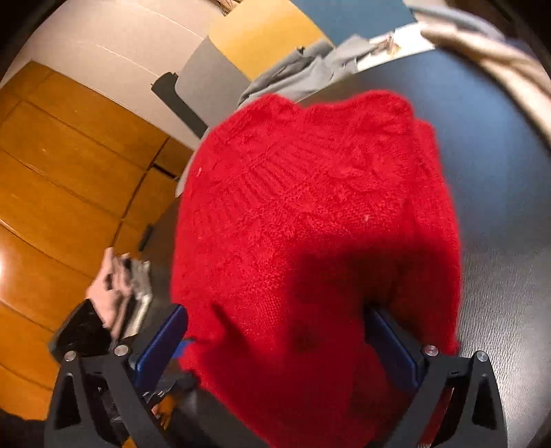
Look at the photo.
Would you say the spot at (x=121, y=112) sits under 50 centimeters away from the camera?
nope

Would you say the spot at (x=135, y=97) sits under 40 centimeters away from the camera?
nope

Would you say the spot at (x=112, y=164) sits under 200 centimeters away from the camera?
yep

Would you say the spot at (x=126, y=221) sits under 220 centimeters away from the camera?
yep

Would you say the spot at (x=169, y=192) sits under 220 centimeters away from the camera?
yep

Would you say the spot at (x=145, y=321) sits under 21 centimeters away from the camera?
nope

